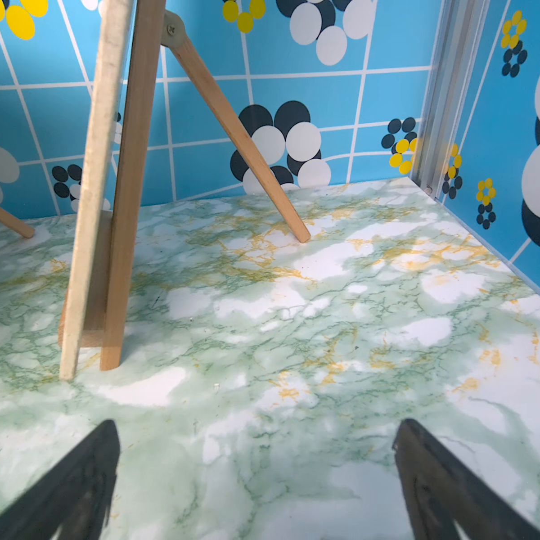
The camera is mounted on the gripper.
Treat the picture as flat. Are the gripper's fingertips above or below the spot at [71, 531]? Above
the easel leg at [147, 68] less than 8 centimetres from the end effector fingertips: No
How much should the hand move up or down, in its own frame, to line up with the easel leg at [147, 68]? Up by 10.5 centimetres
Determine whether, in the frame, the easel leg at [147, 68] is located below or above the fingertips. Above
